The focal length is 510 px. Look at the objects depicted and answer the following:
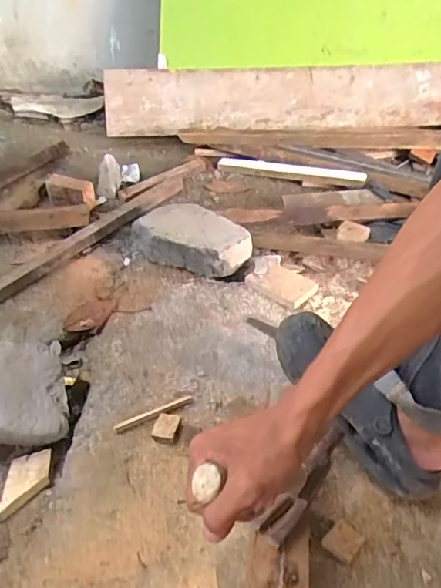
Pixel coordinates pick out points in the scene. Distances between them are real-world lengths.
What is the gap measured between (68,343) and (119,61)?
3.716 ft

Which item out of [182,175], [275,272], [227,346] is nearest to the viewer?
[227,346]

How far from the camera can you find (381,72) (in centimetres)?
141.0

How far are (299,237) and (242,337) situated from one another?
0.959ft

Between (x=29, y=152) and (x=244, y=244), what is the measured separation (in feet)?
2.373

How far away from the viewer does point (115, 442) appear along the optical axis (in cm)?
69.4

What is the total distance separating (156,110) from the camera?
1327 mm

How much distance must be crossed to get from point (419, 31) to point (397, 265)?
133.5 cm

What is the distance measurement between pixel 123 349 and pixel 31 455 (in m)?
0.204

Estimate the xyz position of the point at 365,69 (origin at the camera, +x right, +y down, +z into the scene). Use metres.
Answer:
(0.403, -0.625, 1.418)

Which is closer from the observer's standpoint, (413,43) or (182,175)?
(182,175)

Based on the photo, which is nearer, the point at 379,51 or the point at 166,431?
the point at 166,431

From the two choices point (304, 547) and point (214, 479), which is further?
point (304, 547)

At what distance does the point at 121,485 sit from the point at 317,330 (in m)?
0.316

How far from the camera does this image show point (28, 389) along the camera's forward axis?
693 millimetres

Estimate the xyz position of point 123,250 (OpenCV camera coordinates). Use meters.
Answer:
(-0.191, -0.087, 1.014)

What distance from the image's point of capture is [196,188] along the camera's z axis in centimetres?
119.0

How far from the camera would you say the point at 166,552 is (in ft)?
1.933

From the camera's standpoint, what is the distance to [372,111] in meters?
1.410

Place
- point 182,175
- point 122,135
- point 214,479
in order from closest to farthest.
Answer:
point 214,479 < point 182,175 < point 122,135

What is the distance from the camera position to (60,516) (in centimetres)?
62.3

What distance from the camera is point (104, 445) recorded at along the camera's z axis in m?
0.691

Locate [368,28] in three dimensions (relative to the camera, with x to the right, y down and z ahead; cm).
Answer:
(41.1, -73.6, 140.7)
